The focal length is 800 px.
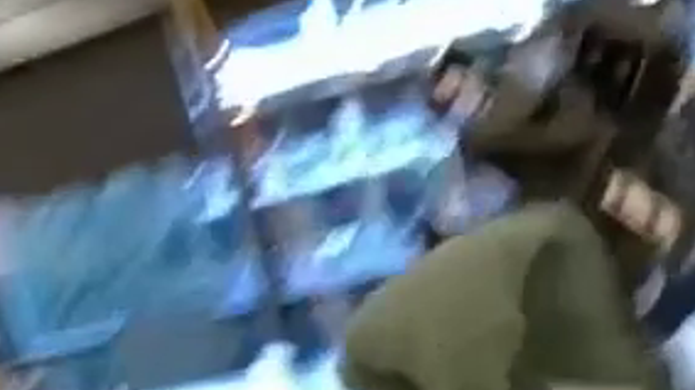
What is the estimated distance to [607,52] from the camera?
379 millimetres

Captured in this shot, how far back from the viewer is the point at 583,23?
0.390m

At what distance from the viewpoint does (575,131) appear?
0.374m

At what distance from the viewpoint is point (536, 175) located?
37.1cm

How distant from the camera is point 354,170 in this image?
2554 millimetres

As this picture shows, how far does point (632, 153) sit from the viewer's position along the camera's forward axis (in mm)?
373

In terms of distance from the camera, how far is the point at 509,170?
0.373m

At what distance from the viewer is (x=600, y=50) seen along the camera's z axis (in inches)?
15.00

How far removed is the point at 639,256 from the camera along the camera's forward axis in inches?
13.92
